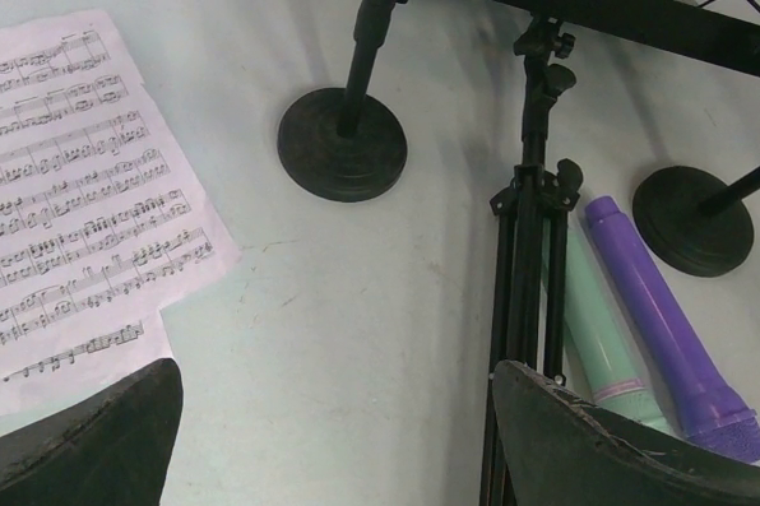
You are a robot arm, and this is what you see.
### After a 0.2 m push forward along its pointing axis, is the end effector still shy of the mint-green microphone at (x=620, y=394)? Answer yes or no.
No

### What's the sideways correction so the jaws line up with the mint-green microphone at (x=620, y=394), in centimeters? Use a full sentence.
Measured left/right from the fingertips, the mint-green microphone at (x=620, y=394) sits 20.4 cm to the right.

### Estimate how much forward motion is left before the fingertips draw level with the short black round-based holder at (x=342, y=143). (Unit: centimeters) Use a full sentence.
Depth-wise, along the approach, the short black round-based holder at (x=342, y=143) lies in front of the fingers by 31.4 cm.

